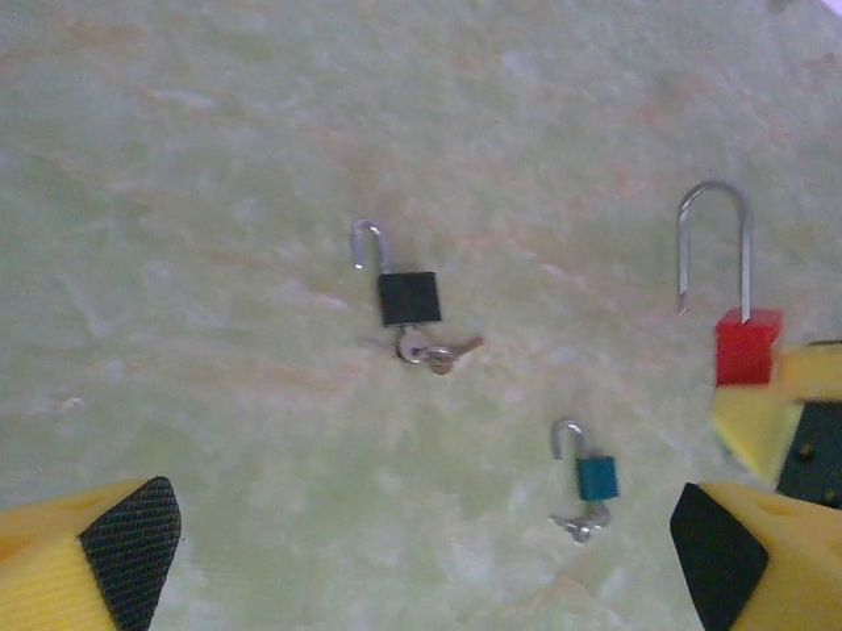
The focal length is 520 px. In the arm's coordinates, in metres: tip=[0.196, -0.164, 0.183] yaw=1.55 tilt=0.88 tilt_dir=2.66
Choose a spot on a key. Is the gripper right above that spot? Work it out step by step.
Key: at (579, 529)
Spot straight below the gripper: (256, 455)
Gap right in the image ≈ 0.192 m
Gap up in the image ≈ -0.042 m
Image right, in the arm's axes = (cos(yaw), sin(yaw)) = (cos(1.55), sin(1.55)) = (0.021, 1.000)
Image up, in the arm's axes = (-sin(yaw), cos(yaw)) = (-1.000, 0.021)
Move = gap right × image right + gap up × image up = 0.192 × (0.021, 1.000) + (-0.042) × (-1.000, 0.021) = (0.046, 0.191) m
New position = tip + move = (0.196, -0.164) + (0.046, 0.191) = (0.242, 0.027) m
Length of the move = √(0.046² + 0.191²) = 0.196 m
Lined up (within 0.02 m)? 0.196 ≥ 0.02, so no
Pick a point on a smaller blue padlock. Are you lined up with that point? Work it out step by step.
Smaller blue padlock: at (597, 476)
Spot straight below the gripper: (256, 455)
Gap right in the image ≈ 0.198 m
Gap up in the image ≈ -0.011 m
Image right, in the arm's axes = (cos(yaw), sin(yaw)) = (cos(1.55), sin(1.55)) = (0.021, 1.000)
Image up, in the arm's axes = (-sin(yaw), cos(yaw)) = (-1.000, 0.021)
Move = gap right × image right + gap up × image up = 0.198 × (0.021, 1.000) + (-0.011) × (-1.000, 0.021) = (0.015, 0.198) m
New position = tip + move = (0.196, -0.164) + (0.015, 0.198) = (0.211, 0.034) m
Length of the move = √(0.015² + 0.198²) = 0.199 m
Lined up (within 0.02 m)? 0.199 ≥ 0.02, so no
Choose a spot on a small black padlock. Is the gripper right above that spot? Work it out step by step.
Small black padlock: at (409, 297)
Spot straight below the gripper: (256, 455)
Gap right in the image ≈ 0.069 m
Gap up in the image ≈ 0.082 m
Image right, in the arm's axes = (cos(yaw), sin(yaw)) = (cos(1.55), sin(1.55)) = (0.021, 1.000)
Image up, in the arm's axes = (-sin(yaw), cos(yaw)) = (-1.000, 0.021)
Move = gap right × image right + gap up × image up = 0.069 × (0.021, 1.000) + 0.082 × (-1.000, 0.021) = (-0.081, 0.071) m
New position = tip + move = (0.196, -0.164) + (-0.081, 0.071) = (0.115, -0.093) m
Length of the move = √((-0.081)² + 0.071²) = 0.108 m
Lined up (within 0.02 m)? 0.108 ≥ 0.02, so no
